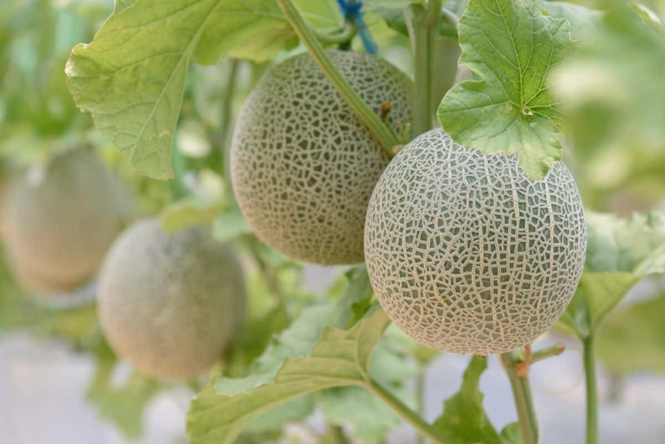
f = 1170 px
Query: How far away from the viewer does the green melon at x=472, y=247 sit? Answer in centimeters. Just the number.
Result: 74.7
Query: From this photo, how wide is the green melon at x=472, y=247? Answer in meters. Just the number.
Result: 0.145
